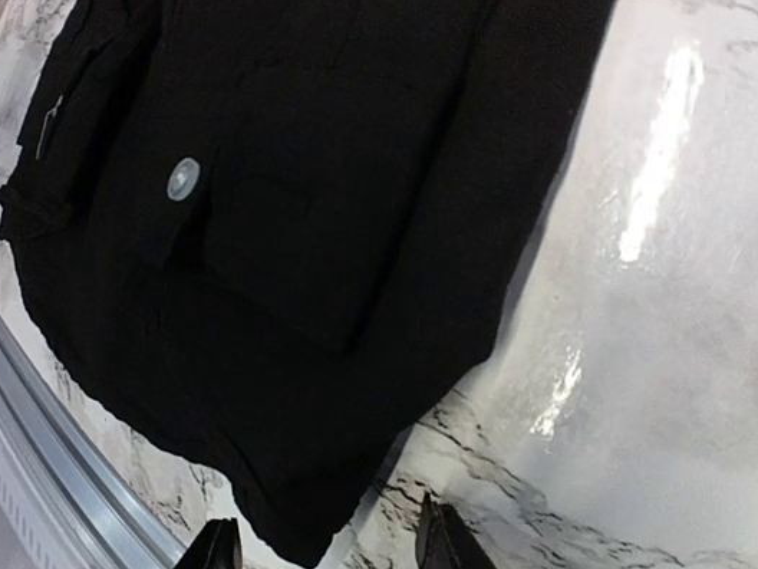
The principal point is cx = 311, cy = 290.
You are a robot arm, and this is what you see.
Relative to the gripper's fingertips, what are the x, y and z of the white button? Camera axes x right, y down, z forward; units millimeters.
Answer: (-33, -80, 26)
